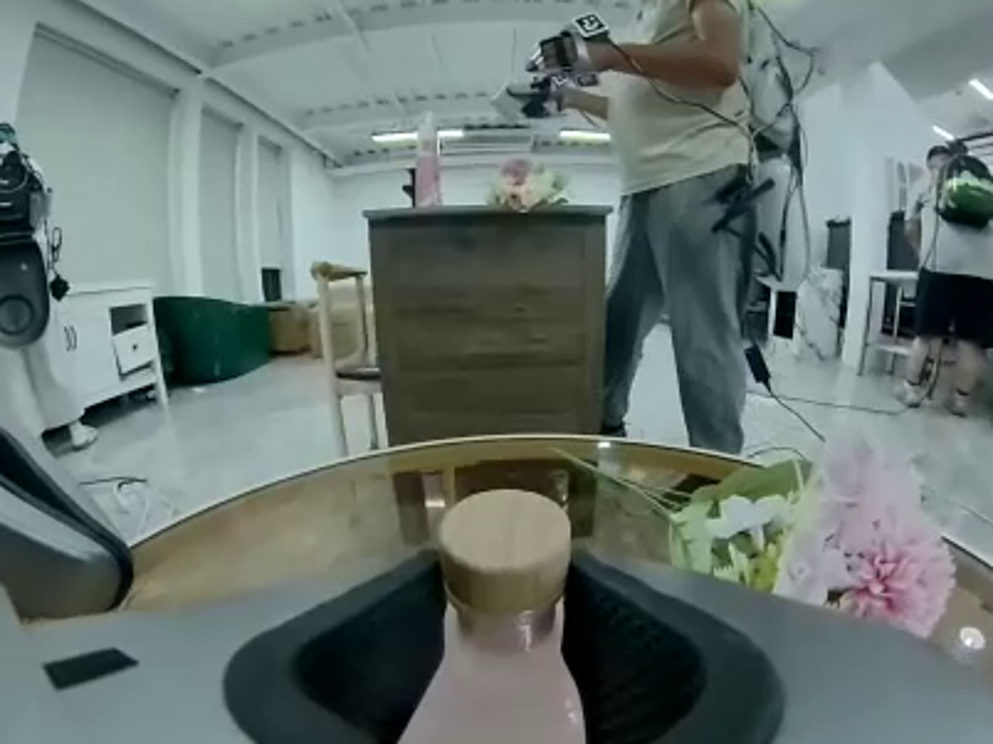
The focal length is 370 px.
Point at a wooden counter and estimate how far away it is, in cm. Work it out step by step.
Location: (490, 322)
Endpoints: (375, 329), (602, 318)
Size in the image = sqrt((602 - 375)^2 + (329 - 318)^2) = 227 px
Actual size: about 45.2 cm
Distance from the camera = focal length * actual size / size in the image = 370 * 45.2 / 227 = 73.7 cm
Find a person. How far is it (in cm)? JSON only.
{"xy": [675, 139], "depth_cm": 73.1}
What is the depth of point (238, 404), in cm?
194.0
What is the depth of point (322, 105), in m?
3.589
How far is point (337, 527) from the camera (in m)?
0.296
